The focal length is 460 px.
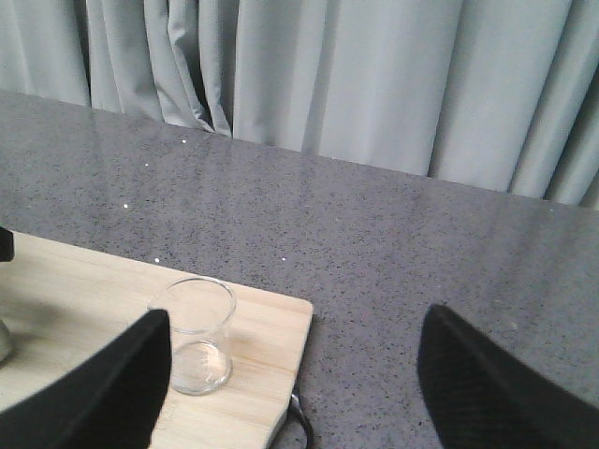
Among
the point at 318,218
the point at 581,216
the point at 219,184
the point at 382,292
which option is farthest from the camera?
the point at 581,216

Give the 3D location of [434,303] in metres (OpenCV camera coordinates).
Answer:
(0.122, 0.083, 0.425)

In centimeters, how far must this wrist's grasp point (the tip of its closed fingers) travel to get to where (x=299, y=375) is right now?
24.0

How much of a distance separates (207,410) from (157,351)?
20.9cm

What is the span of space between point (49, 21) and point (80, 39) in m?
0.04

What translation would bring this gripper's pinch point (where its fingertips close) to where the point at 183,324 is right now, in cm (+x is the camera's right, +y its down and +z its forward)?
(-8.1, 4.2, 19.3)

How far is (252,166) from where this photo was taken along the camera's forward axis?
0.62 metres

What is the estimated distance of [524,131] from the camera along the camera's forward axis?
0.60m

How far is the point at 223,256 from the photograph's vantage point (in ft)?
1.47

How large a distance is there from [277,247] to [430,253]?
164mm

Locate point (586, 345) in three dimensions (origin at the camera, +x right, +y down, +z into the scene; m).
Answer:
(0.246, 0.114, 0.401)

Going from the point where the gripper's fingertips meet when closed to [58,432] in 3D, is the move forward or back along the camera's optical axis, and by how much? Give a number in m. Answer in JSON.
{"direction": "back", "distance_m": 0.052}

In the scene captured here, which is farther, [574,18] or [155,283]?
[574,18]

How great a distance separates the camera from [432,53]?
0.57 m

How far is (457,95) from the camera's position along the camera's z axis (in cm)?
60.5

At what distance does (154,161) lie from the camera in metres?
0.60

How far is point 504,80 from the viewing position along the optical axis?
1.884 feet

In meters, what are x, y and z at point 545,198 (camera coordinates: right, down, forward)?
(0.337, -0.022, 0.642)

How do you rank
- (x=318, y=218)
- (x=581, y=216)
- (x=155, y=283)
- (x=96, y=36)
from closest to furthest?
(x=155, y=283) → (x=318, y=218) → (x=581, y=216) → (x=96, y=36)

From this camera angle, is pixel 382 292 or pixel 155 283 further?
pixel 382 292

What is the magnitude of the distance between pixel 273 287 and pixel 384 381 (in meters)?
0.13

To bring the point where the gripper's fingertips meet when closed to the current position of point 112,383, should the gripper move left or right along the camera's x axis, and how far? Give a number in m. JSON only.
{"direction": "left", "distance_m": 0.034}

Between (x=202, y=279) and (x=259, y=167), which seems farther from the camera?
(x=259, y=167)

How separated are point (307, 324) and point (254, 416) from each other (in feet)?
0.29

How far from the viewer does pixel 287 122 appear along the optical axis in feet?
2.23

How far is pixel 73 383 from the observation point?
7.9 centimetres
